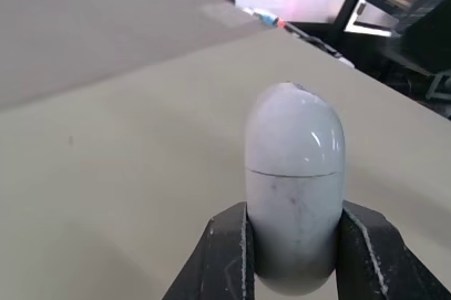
- the white earbud seen at 295,147 grip opening: 1.9 cm
- max dimension of the white earbud seen at 295,147: 4.2 cm
- depth at the white earbud seen at 295,147: 7.8 cm
